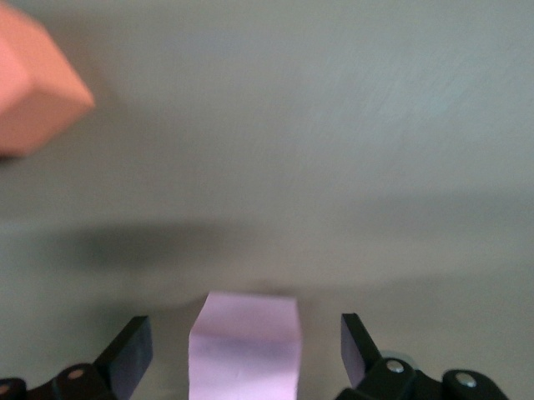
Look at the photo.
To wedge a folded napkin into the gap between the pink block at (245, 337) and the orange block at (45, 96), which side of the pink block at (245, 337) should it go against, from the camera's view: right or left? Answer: left
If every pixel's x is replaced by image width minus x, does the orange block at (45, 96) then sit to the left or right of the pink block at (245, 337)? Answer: right
